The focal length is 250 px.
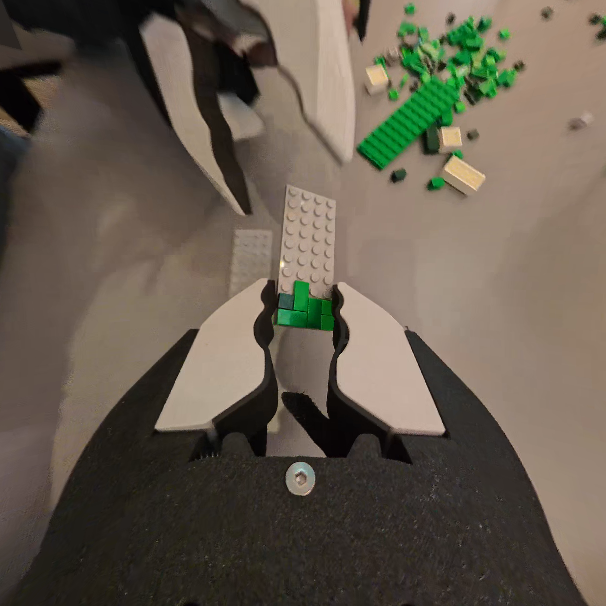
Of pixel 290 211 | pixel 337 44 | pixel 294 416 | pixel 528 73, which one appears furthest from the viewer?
pixel 528 73

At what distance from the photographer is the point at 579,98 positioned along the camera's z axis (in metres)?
0.24

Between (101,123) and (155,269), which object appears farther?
(101,123)

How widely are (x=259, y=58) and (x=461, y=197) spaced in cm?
19.1

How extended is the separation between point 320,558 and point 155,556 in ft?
0.09

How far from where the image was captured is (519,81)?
0.809ft

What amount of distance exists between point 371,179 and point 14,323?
32.2cm

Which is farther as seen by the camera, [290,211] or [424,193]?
[424,193]

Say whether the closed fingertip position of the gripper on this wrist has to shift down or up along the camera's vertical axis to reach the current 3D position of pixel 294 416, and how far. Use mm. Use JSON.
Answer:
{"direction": "down", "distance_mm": 96}

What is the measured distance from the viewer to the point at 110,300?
20.9 cm

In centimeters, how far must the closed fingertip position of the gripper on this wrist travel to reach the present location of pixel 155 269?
14.4

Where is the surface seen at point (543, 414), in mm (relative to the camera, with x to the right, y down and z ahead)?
(185, 86, 196)

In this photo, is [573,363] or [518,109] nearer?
[573,363]

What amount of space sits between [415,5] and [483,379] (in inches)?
14.69

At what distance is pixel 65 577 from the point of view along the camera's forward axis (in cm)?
3.8

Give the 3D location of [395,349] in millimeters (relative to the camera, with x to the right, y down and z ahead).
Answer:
(31, 16, 85)

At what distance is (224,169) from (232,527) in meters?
0.14

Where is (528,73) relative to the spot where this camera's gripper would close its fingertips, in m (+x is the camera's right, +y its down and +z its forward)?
(0.220, -0.215, 0.105)

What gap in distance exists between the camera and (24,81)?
0.34m

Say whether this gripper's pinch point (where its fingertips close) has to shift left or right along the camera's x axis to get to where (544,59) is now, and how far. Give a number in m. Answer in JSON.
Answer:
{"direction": "right", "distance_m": 0.238}

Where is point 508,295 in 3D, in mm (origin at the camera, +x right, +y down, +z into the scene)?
(171, -6, 211)

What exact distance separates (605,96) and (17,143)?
0.56m

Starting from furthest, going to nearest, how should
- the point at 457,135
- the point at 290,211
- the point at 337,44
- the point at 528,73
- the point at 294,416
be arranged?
the point at 528,73 → the point at 457,135 → the point at 294,416 → the point at 290,211 → the point at 337,44

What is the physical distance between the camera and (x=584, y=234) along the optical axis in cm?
22.1

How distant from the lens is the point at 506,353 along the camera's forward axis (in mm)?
204

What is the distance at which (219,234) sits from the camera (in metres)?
0.22

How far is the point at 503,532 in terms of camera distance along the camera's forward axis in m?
0.05
